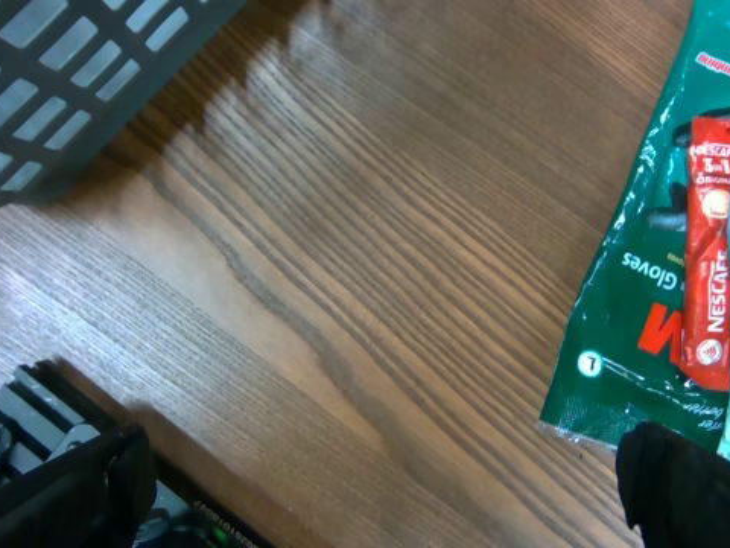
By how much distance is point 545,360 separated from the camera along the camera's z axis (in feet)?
0.96

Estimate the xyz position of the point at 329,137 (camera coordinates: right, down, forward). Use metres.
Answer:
(-0.021, -0.083, 0.305)

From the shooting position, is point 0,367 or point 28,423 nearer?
point 28,423

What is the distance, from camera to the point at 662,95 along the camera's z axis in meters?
0.28

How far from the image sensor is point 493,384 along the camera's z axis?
11.53 inches

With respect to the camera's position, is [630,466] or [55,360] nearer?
[630,466]

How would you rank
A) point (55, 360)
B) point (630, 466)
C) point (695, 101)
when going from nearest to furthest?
point (630, 466)
point (695, 101)
point (55, 360)

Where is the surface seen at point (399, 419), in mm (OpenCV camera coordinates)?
(21, 87, 295)

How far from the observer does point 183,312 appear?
12.03 inches

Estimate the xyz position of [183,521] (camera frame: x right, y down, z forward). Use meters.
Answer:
(-0.099, 0.136, 0.275)

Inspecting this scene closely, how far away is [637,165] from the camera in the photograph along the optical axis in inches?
11.12

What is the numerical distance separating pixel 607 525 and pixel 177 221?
31.9 centimetres

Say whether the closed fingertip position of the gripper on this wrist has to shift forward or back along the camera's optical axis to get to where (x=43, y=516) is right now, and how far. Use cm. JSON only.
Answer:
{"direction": "back", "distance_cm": 2.5}

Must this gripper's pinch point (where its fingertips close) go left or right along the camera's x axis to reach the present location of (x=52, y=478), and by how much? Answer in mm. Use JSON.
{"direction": "left", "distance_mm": 50}

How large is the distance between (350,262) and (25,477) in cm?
23.4

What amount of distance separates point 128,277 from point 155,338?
41mm

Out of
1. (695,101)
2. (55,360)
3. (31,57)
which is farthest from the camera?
(55,360)

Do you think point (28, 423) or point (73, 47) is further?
point (28, 423)

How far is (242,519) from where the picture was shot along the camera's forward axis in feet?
0.98

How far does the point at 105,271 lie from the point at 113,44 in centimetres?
13.4

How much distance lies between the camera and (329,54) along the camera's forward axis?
12.08 inches

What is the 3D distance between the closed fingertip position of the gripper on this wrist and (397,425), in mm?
209

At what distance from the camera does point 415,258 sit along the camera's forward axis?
29.9 cm

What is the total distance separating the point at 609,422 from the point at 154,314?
0.27m

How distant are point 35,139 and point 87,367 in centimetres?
13.7

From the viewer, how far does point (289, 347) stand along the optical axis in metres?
0.30

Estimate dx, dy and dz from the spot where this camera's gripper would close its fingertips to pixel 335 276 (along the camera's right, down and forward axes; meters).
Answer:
(-0.022, -0.032, 0.206)
